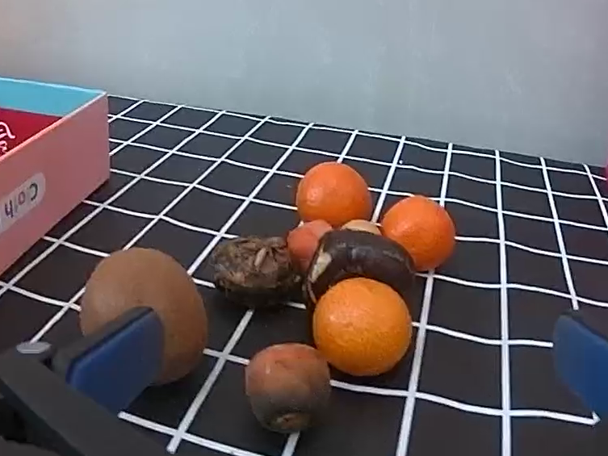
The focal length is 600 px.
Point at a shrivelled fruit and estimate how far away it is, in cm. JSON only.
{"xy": [289, 386], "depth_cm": 19.4}
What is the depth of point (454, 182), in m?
0.429
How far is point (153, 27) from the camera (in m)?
0.548
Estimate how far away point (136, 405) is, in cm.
20.4
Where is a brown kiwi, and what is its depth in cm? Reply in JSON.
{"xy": [149, 279], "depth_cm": 20.8}
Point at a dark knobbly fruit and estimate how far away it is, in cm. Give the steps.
Pixel: (255, 273)
Opposite edges: (256, 236), (256, 308)
Span in pixels = 308 - 236 = 72 px
Actual span ≈ 3.4 cm
Depth = focal length · actual span / span in pixels = 600 · 3.4 / 72 = 28.3 cm
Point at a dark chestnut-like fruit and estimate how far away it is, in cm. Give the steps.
Pixel: (364, 261)
Opposite edges: (304, 268), (409, 255)
Span in pixels = √((409 - 304)² + (268 - 255)²) = 106 px
Actual span ≈ 4.5 cm
Depth = focal length · actual span / span in pixels = 600 · 4.5 / 106 = 25.5 cm
